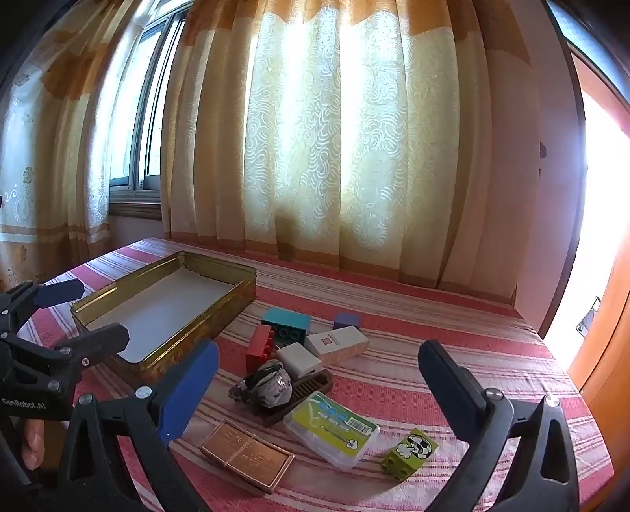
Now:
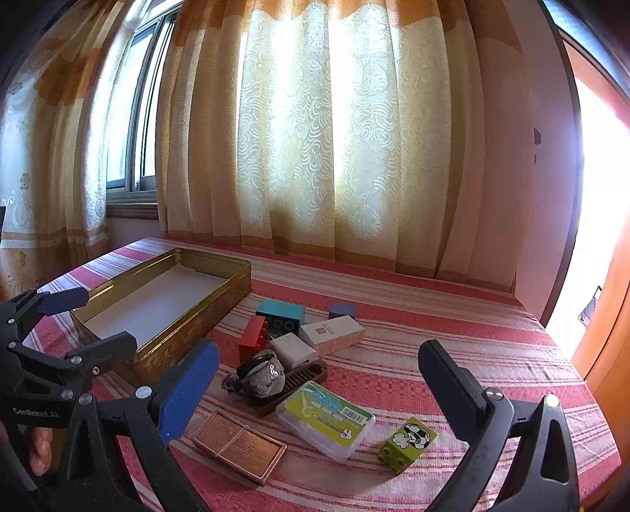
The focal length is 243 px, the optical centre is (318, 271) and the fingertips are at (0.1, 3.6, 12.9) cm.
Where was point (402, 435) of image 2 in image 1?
[406, 445]
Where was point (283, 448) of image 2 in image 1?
[291, 457]
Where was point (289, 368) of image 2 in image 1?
[296, 378]
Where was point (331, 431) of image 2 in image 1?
[337, 441]
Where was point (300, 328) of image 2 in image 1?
[306, 337]
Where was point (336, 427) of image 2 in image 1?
[343, 437]
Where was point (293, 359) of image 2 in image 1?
[299, 369]
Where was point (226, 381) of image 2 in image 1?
[233, 390]
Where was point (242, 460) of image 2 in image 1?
[251, 469]
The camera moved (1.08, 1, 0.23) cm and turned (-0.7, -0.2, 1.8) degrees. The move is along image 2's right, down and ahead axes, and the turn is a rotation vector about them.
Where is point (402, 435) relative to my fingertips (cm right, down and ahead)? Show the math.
Same point in image 1: (406, 445)
Lens distortion: too large to triangulate
Depth by eye ~ 15.7 cm
Right of the camera ~ 7.0 cm
Down from the camera ~ 13.5 cm
From the fingertips = (right, down, depth) - fingertips = (7.0, 13.5, 15.7) - (0.1, 3.6, 12.9) = (6.9, 9.9, 2.8) cm
Would the fingertips close on that exact spot? no
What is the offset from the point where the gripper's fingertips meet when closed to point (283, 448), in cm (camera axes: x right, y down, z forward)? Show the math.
Same point in image 1: (291, 457)
Lens distortion: too large to triangulate
Depth by eye ~ 15.4 cm
Right of the camera ~ -2.8 cm
Down from the camera ~ 14.1 cm
From the fingertips = (right, down, depth) - fingertips = (-2.8, 14.1, 15.4) - (0.1, 3.6, 12.9) = (-2.9, 10.5, 2.5) cm
Would the fingertips close on that exact spot? no
